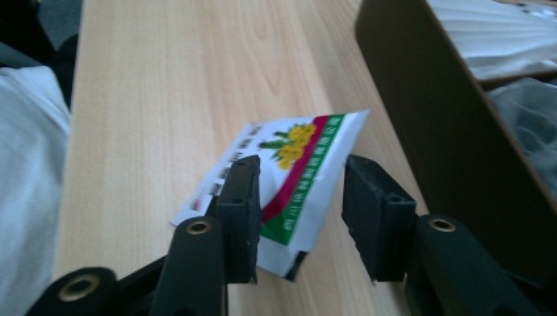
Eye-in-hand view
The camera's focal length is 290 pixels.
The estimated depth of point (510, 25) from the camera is 13.6 cm.
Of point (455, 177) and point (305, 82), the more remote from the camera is point (305, 82).
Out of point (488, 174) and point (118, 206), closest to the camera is point (488, 174).
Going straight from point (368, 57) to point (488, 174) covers 11.2 cm.
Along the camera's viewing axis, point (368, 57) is 19.1 cm out.
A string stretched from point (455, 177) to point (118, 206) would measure 16.4 cm.
